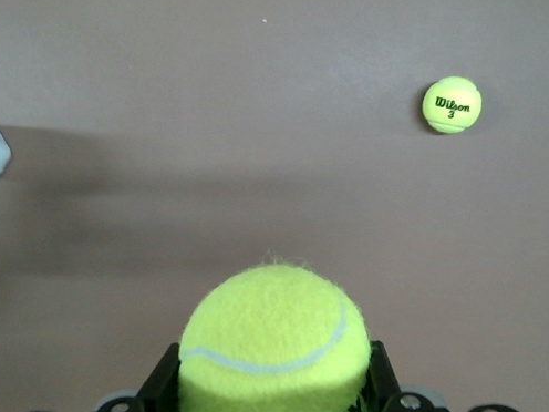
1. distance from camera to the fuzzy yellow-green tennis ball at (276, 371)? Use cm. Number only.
11.7
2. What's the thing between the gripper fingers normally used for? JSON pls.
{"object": "tennis ball", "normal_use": "playing tennis"}
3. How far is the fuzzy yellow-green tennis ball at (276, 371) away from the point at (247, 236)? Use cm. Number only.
48.7
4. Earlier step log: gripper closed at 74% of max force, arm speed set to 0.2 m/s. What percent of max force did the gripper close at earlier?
74%
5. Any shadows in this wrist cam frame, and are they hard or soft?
Yes, soft shadows on the left
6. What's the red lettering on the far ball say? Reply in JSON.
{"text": "Wilson 3", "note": "the lettering is black, not red"}
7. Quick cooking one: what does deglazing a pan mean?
Loosening browned bits with liquid
